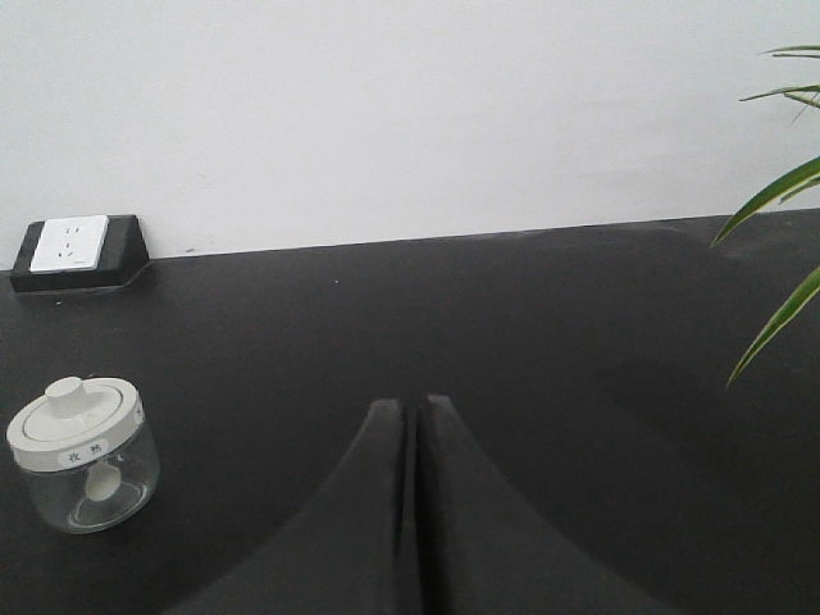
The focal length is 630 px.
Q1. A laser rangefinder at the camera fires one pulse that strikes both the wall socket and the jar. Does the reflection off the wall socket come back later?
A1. yes

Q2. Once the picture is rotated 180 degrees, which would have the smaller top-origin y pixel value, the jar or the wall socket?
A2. the jar

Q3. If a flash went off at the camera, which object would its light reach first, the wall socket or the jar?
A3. the jar

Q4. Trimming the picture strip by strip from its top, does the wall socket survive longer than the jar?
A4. no

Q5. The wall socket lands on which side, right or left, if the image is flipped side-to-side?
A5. right

